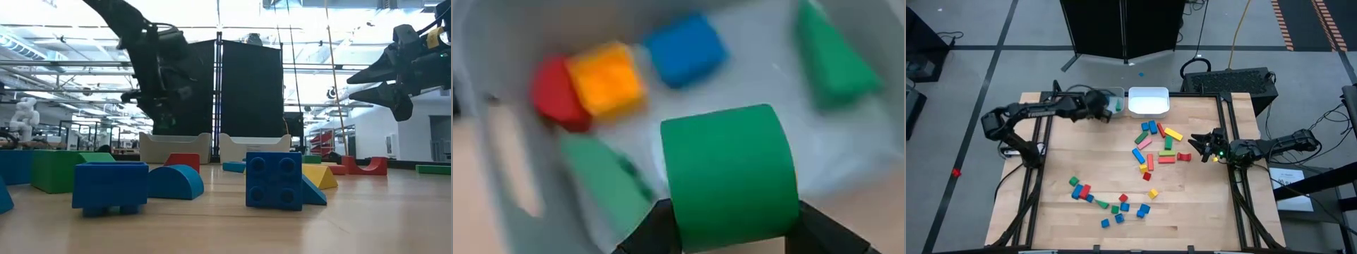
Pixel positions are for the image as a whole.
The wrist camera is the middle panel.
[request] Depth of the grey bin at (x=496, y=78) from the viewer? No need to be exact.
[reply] 7in
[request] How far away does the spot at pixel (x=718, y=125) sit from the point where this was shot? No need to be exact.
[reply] 4in
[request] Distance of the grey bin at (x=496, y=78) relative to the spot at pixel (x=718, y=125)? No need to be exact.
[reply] 5in
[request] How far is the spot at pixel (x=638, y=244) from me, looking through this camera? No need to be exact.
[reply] 3in
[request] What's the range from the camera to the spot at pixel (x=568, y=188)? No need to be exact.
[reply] 8in
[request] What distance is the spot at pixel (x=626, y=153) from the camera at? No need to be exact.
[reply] 8in
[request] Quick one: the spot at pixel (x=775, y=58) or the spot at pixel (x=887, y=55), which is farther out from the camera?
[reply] the spot at pixel (x=775, y=58)
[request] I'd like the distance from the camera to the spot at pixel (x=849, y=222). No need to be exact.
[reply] 7in
